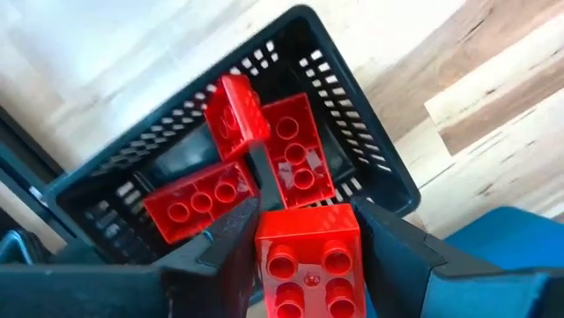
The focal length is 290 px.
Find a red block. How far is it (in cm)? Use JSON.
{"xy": [310, 264], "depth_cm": 8.6}
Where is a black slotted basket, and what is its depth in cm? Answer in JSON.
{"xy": [353, 88], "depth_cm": 12.7}
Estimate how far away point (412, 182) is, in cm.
14.1
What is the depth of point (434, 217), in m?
0.209
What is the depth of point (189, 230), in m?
0.179
